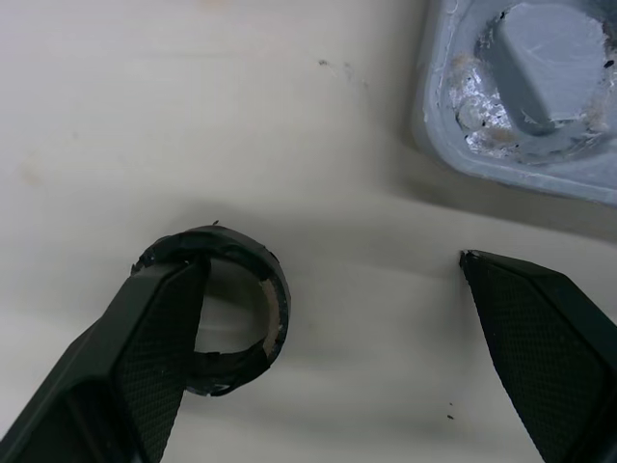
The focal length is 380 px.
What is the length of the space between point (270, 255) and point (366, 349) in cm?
3.9

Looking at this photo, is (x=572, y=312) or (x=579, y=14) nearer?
(x=572, y=312)

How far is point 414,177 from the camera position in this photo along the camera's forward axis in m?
0.100

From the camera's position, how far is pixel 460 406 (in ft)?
0.344

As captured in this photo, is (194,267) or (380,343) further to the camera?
(380,343)

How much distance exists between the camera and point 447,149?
3.17 inches

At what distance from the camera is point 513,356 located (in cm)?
8.0

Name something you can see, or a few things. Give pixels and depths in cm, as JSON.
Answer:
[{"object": "small black tape roll", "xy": [230, 246], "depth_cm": 8.7}]

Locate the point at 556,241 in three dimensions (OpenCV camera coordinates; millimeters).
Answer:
(67, 2, 101)

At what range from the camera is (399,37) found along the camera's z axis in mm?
95

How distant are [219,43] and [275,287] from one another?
67mm

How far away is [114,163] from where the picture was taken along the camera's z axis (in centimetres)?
10.6

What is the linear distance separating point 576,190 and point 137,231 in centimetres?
11.1

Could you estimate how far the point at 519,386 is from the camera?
7.8 cm

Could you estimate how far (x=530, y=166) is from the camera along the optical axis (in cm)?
8.5

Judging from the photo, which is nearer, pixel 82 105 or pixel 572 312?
pixel 572 312

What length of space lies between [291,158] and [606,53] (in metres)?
0.078

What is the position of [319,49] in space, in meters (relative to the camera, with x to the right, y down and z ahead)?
(0.003, -0.048, 0.098)
